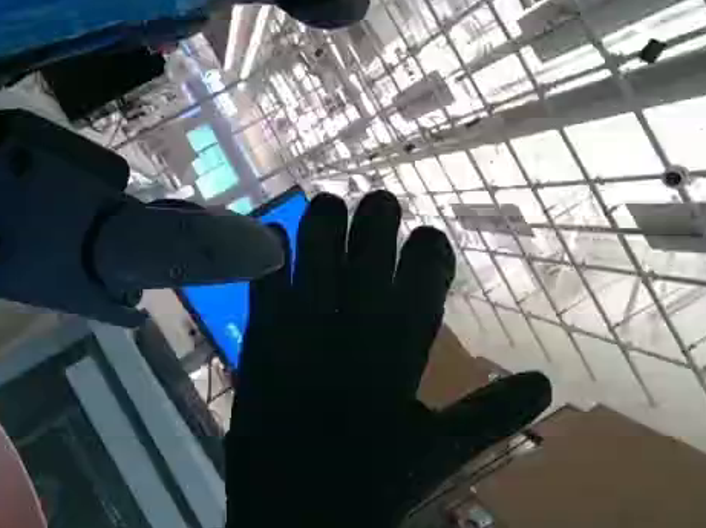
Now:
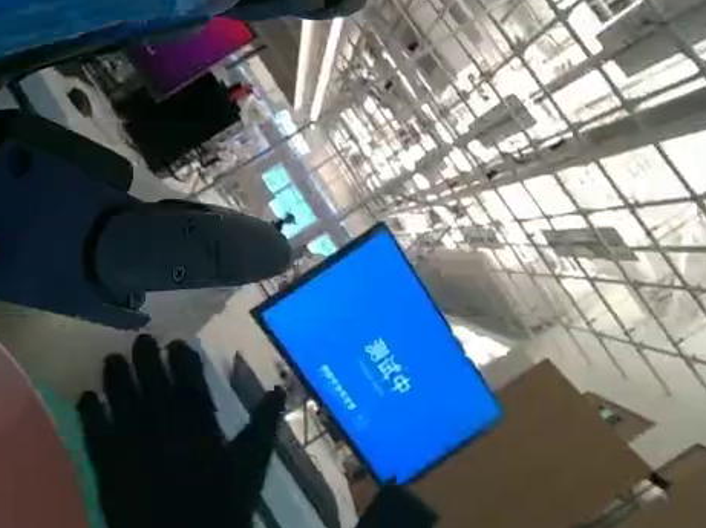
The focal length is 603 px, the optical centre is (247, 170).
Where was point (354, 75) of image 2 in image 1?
[285, 40]
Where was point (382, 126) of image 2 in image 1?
[309, 93]
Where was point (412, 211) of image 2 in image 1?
[332, 179]
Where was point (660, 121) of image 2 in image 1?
[566, 107]
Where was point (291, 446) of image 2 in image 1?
[193, 403]
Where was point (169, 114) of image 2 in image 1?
[89, 61]
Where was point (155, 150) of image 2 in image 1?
[72, 100]
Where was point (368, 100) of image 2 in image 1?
[297, 66]
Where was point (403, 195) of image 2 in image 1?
[325, 162]
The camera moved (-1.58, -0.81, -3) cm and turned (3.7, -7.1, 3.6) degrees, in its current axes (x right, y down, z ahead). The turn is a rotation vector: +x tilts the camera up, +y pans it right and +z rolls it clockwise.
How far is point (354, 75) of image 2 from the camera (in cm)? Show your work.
Match in image 1: (285, 40)
Lens distortion: small
With the camera's turn undone = (285, 40) rotated by (-3.7, 7.1, -3.6) degrees = (353, 74)
Shift in x = 353 − 354 = -1 px, too small to triangulate
Depth ≈ 616.3 cm
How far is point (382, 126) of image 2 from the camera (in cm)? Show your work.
Match in image 1: (309, 93)
Lens distortion: small
With the camera's turn undone = (309, 93) rotated by (-3.7, 7.1, -3.6) degrees = (381, 125)
Shift in x = 381 − 382 = -1 px, too small to triangulate
Depth ≈ 616.0 cm
